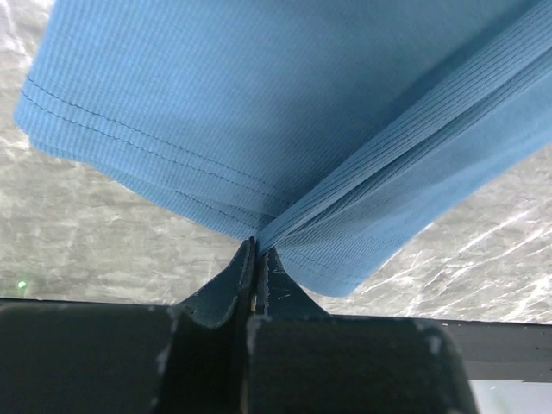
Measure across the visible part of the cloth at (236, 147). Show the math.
True size ≈ 19.5 cm
Endpoints: (36, 147), (541, 147)
Apparent size = 541 - 36 = 505 px
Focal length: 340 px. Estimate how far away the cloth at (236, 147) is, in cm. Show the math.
Distance from the camera = focal length × true size / apparent size = 340 × 19.5 / 505 = 13.1 cm
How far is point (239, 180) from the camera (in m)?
0.136
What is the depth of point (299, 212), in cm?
13.7
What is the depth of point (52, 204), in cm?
15.0
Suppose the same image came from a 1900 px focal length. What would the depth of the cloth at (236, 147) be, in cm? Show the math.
Distance from the camera = focal length × true size / apparent size = 1900 × 19.5 / 505 = 73.4 cm
